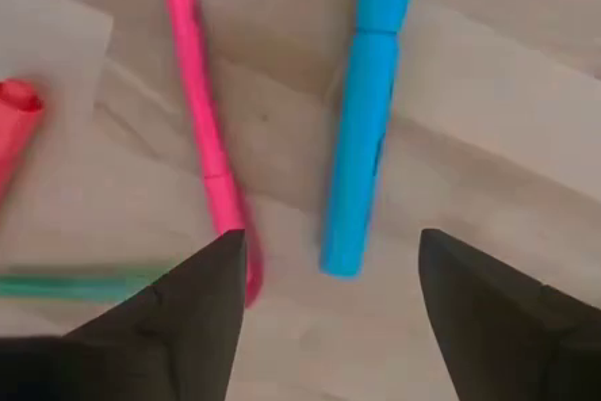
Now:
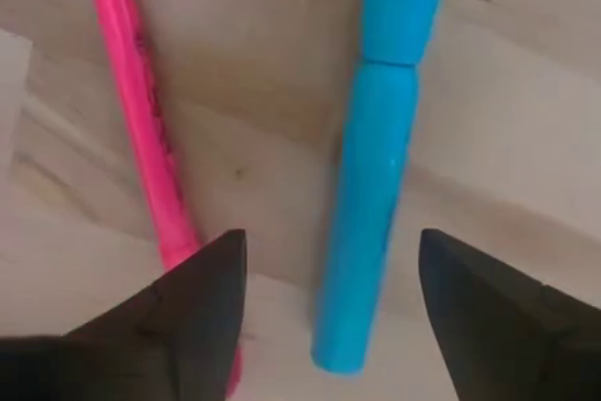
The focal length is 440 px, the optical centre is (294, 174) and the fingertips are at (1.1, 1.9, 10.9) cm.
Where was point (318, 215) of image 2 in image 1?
[323, 151]
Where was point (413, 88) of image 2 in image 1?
[395, 50]
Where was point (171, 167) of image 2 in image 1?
[213, 113]
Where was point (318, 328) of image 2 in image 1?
[324, 243]
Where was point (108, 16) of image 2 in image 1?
out of view
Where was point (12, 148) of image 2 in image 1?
[94, 98]
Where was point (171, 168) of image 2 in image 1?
[213, 114]
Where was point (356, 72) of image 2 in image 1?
[352, 39]
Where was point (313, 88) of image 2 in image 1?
[318, 52]
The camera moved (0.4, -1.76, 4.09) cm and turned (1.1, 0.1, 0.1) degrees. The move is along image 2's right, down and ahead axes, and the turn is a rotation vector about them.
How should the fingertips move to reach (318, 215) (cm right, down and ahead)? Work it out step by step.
In image 1: (323, 151)
Lens distortion: small
Corrected for the turn = (323, 151) rotated by (-1.1, -0.1, -0.1) degrees = (322, 159)
Shift in y = 159 - 215 = -56 px
Pixels from centre = 159 - 174 = -15 px
Depth = (focal length * move down - pixels from centre * move ahead) / shift = (440 * (-1.76) - (-15) * 4.09) / (-56) = (-774.4 - (-61.35)) / (-56) = -713.05 / (-56) = 12.7 cm
Right of the camera = (x - centre x) * depth / focal length = (318 - 294) * 12.7 / 440 = 0.7 cm
Down from the camera = (y - centre y) * depth / focal length = (215 - 174) * 12.7 / 440 = 1.2 cm
Offset = (right, down, depth) - fingertips = (0.7, 1.2, 12.7) - (1.1, 1.9, 10.9) = (-0.4, -0.7, 1.8) cm
Between the fingers? no
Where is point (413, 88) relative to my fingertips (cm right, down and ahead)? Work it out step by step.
In image 1: (395, 50)
Lens distortion: small
Corrected for the turn = (395, 50) rotated by (-1.1, -0.1, -0.1) degrees = (393, 59)
Shift in y = 59 - 88 = -29 px
Pixels from centre = 59 - 174 = -115 px
Depth = (focal length * move down - pixels from centre * move ahead) / shift = (440 * (-1.76) - (-115) * 4.09) / (-29) = (-774.4 - (-470.35)) / (-29) = -304.05 / (-29) = 10.5 cm
Right of the camera = (x - centre x) * depth / focal length = (413 - 294) * 10.5 / 440 = 2.8 cm
Down from the camera = (y - centre y) * depth / focal length = (88 - 174) * 10.5 / 440 = -2.1 cm
Offset = (right, down, depth) - fingertips = (2.8, -2.1, 10.5) - (1.1, 1.9, 10.9) = (1.7, -4.0, -0.4) cm
Between the fingers? no
